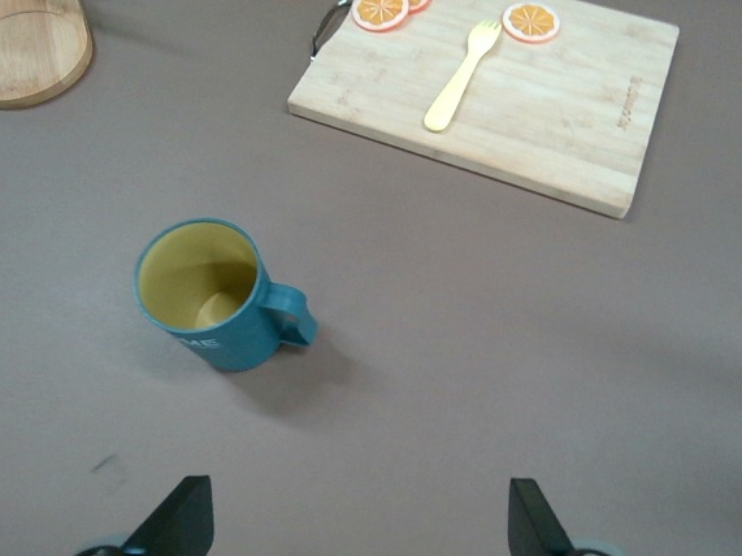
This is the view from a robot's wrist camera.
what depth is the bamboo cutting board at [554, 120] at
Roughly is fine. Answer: The image puts the bamboo cutting board at [554, 120] at a depth of 46 cm.
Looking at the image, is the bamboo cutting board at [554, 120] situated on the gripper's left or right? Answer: To center on the bamboo cutting board at [554, 120], the arm must translate right.
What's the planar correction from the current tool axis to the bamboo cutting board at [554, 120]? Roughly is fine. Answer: The in-plane displacement from the gripper axis to the bamboo cutting board at [554, 120] amounts to 16 cm to the right and 22 cm up.
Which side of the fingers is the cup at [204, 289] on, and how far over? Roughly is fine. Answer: Lining my fingers up with the cup at [204, 289] takes a sideways move of 13 cm to the left.
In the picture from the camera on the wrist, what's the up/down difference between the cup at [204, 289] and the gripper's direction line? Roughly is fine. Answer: On the wrist cam picture, the cup at [204, 289] is away from where the fingers aim, vertically, by 6 cm up.
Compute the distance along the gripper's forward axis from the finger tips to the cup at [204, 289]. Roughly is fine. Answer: The remaining forward travel before the fingers are even with the cup at [204, 289] is 23 cm.
